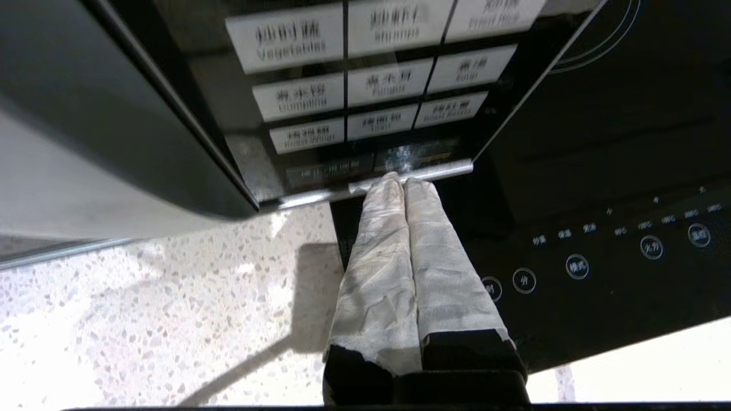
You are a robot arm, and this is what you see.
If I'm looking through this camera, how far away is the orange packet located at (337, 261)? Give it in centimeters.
Not in this picture.
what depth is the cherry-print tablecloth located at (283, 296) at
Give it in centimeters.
Not in this picture.
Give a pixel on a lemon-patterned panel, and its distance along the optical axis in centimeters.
Not found.
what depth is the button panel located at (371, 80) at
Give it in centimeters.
Approx. 9.4 cm.
